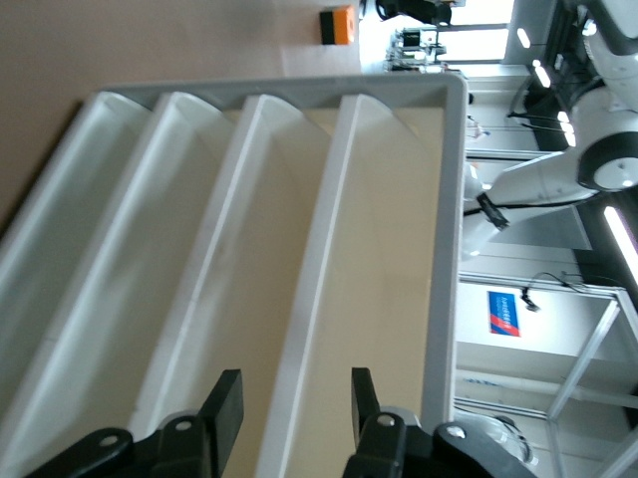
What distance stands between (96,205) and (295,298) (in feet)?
0.63

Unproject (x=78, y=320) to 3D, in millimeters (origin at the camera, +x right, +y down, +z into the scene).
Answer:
(-139, 44, 218)

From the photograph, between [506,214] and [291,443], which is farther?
[506,214]

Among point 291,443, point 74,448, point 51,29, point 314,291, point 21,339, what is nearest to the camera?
point 74,448

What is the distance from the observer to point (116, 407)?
0.795 ft

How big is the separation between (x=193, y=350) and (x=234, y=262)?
5.5 cm

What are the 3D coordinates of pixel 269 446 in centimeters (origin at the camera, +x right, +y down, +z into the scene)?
(-2.3, 9.1, 17.1)

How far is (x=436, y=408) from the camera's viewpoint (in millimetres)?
155

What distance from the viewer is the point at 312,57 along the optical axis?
846 mm

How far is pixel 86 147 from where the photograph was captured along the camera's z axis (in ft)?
0.94

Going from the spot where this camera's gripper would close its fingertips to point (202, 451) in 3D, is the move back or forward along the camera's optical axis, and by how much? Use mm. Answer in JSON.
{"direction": "back", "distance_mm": 61}

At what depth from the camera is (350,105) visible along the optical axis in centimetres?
24.4

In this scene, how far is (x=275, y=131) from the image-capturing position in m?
0.27

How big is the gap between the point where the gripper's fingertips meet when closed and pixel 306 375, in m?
0.03

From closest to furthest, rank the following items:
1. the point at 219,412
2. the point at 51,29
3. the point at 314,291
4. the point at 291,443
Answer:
the point at 219,412 → the point at 291,443 → the point at 314,291 → the point at 51,29

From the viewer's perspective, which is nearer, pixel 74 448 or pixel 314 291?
pixel 74 448

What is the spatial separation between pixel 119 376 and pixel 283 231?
0.14 meters

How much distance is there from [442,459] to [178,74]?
1.427ft

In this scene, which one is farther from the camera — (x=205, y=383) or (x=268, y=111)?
(x=268, y=111)

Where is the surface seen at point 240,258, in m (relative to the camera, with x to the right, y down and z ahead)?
(-0.050, 0.009, 0.237)

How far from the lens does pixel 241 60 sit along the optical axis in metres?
0.55

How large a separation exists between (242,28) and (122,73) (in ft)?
0.85

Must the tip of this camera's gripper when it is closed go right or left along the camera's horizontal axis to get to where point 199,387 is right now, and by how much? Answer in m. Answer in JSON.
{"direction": "left", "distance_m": 0.055}

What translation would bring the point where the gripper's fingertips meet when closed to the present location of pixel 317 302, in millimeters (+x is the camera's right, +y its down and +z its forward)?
(8, -32, 36)

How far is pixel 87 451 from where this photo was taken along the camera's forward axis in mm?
102

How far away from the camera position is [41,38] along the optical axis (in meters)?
0.27

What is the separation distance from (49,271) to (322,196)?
0.20 metres
